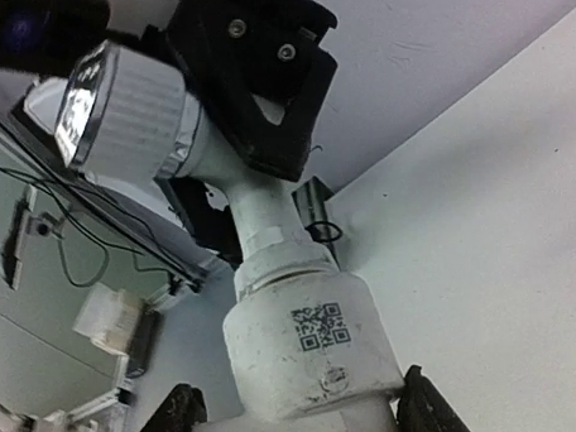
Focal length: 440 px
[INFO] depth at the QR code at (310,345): 89 mm
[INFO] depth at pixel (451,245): 483 mm
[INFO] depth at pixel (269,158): 116 mm
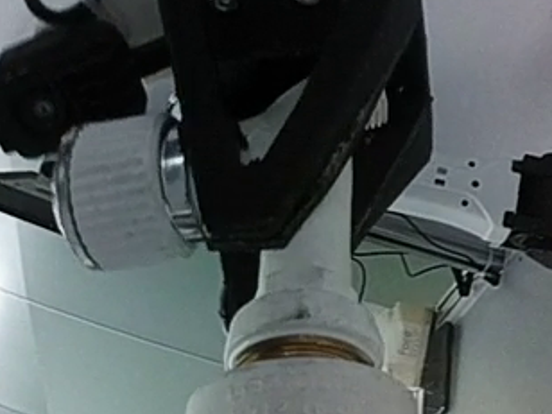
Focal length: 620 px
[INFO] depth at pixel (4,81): 183 mm
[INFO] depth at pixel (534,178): 481 mm
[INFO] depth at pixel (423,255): 843 mm
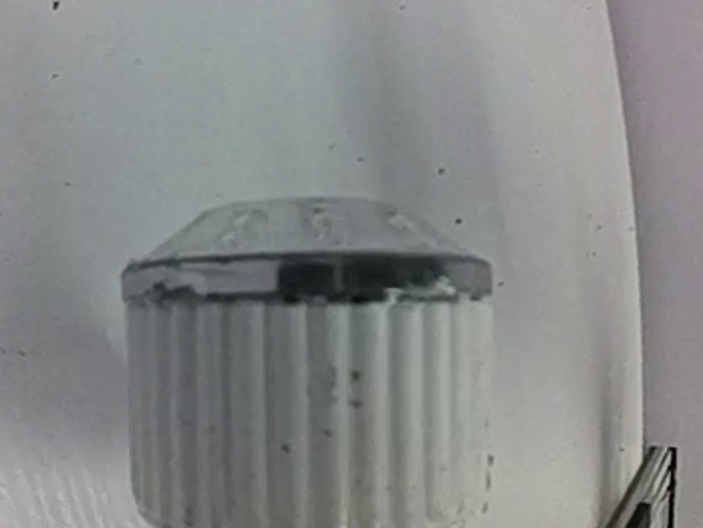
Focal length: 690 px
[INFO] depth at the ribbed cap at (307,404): 58 mm
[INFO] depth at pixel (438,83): 361 mm
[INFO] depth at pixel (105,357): 197 mm
